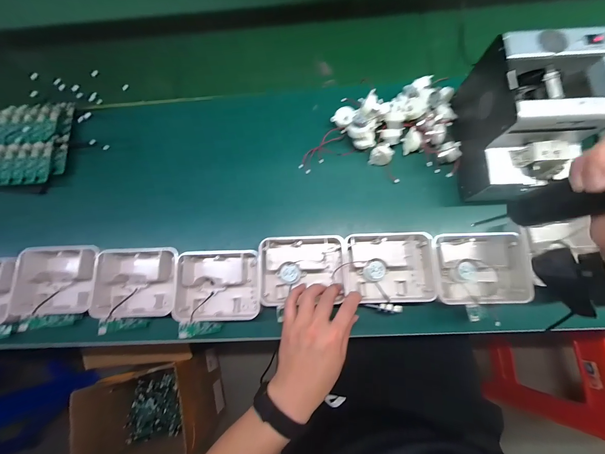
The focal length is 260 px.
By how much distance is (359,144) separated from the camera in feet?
1.448

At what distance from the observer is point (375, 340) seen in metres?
0.479

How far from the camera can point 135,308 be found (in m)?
0.419

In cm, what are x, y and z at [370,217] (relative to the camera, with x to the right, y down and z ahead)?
(12.4, -1.8, 48.2)

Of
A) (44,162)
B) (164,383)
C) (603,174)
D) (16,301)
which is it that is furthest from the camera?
(164,383)

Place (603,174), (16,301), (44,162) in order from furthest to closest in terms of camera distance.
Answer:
(44,162)
(16,301)
(603,174)

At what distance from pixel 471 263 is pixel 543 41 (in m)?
0.287

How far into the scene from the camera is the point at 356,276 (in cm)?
42.5

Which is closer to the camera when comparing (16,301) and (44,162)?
(16,301)

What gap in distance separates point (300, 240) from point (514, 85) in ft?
1.094

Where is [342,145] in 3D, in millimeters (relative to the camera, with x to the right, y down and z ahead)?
(72, -145, 467)

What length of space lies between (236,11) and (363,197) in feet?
1.579

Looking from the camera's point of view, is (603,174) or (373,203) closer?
(603,174)

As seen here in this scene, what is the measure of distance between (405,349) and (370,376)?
7.7cm

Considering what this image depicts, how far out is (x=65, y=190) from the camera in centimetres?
49.4

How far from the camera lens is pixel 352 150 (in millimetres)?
469

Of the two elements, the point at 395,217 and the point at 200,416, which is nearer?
the point at 395,217

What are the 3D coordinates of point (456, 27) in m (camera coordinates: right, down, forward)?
(0.297, -0.386, 0.508)

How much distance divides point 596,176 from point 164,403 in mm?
1236

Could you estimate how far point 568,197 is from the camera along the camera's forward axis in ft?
0.691

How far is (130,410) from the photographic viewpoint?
91.9 centimetres

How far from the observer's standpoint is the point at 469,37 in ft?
1.648

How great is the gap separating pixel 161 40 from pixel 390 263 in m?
0.598
